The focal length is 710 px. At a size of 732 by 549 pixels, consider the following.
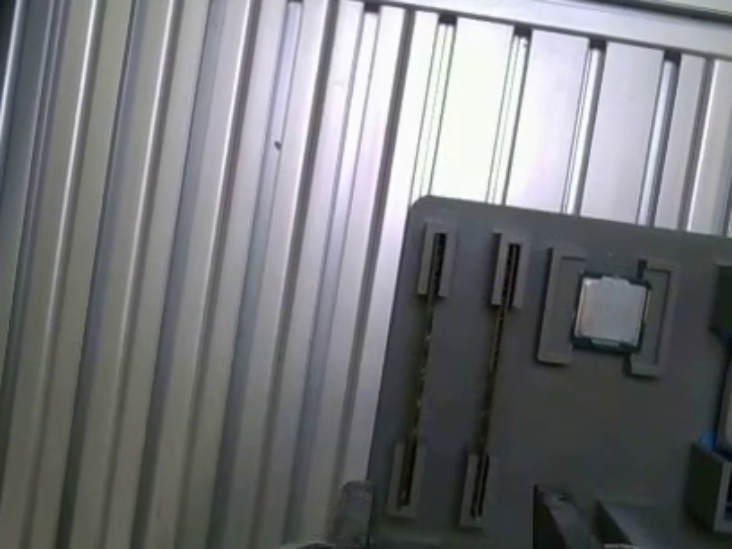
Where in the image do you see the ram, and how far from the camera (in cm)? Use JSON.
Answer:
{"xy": [492, 374], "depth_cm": 35.7}

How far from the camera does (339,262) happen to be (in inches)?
14.56

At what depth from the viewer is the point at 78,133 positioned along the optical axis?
1.234ft

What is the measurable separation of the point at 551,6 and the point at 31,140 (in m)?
0.28

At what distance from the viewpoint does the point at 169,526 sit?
37.6cm

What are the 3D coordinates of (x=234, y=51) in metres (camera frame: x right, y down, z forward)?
(-0.068, -0.115, 0.371)

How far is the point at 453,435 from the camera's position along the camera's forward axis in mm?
362

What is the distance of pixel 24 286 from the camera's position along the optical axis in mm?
381

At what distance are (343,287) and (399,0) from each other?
15.1 centimetres

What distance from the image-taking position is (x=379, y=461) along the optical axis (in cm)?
36.6

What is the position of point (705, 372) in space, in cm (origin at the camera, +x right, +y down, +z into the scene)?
(17.5, 5.0, 35.3)

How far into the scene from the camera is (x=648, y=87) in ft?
1.18

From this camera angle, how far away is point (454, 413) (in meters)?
0.36

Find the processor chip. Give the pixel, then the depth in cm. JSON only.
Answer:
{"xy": [610, 309], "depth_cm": 34.5}

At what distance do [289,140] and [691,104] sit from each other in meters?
0.21

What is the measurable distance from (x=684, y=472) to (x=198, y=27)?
341 mm
